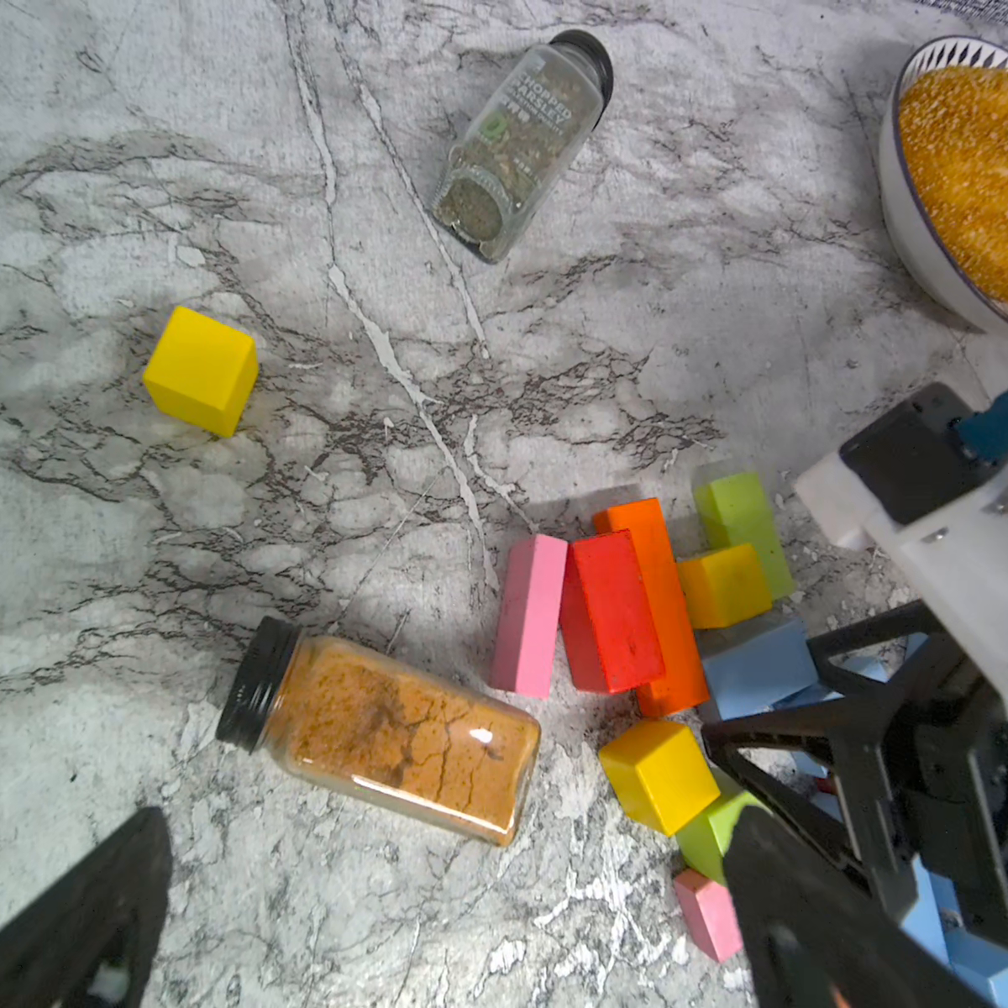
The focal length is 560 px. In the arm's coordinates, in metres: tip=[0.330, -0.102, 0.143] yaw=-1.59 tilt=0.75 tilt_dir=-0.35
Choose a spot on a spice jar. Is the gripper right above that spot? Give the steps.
Spice jar: pixel (391, 738)
Going straight down, the gripper lands at: (356, 750)
Gap right in the image: about 0.011 m
Gap up in the image: about 0.002 m
Image right, in the arm's axes = (cos(yaw), sin(yaw)) = (cos(-1.59), sin(-1.59)) = (-0.019, -1.000)
Image up, in the arm's axes = (-sin(yaw), cos(yaw)) = (1.000, -0.019)
Move = gap right * image right + gap up * image up = 0.011 * (-0.019, -1.000) + 0.002 * (1.000, -0.019) = (0.002, -0.011) m
New position = tip + move = (0.330, -0.102) + (0.002, -0.011) = (0.332, -0.113) m
Distance to move = sqrt(0.002^2 + (-0.011)^2) = 0.011 m
Lined up (within 0.02 m)? 0.011 < 0.02, so yes
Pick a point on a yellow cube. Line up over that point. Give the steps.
Yellow cube: pixel (200, 370)
Going straight down, the gripper lands at: (356, 750)
Gap right in the image: about -0.057 m
Gap up in the image: about 0.120 m
Image right, in the arm's axes = (cos(yaw), sin(yaw)) = (cos(-1.59), sin(-1.59)) = (-0.019, -1.000)
Image up, in the arm's axes = (-sin(yaw), cos(yaw)) = (1.000, -0.019)
Move = gap right * image right + gap up * image up = -0.057 * (-0.019, -1.000) + 0.120 * (1.000, -0.019) = (0.121, 0.055) m
New position = tip + move = (0.330, -0.102) + (0.121, 0.055) = (0.451, -0.047) m
Distance to move = sqrt(0.121^2 + 0.055^2) = 0.133 m
Already lined up (within 0.02 m)? 0.133 >= 0.02, so no
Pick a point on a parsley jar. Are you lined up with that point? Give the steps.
Parsley jar: pixel (523, 144)
Going straight down, the gripper lands at: (356, 750)
Gap right in the image: about 0.065 m
Gap up in the image: about 0.228 m
Image right, in the arm's axes = (cos(yaw), sin(yaw)) = (cos(-1.59), sin(-1.59)) = (-0.019, -1.000)
Image up, in the arm's axes = (-sin(yaw), cos(yaw)) = (1.000, -0.019)
Move = gap right * image right + gap up * image up = 0.065 * (-0.019, -1.000) + 0.228 * (1.000, -0.019) = (0.227, -0.069) m
New position = tip + move = (0.330, -0.102) + (0.227, -0.069) = (0.557, -0.171) m
Distance to move = sqrt(0.227^2 + (-0.069)^2) = 0.237 m
Lined up (within 0.02 m)? 0.237 >= 0.02, so no
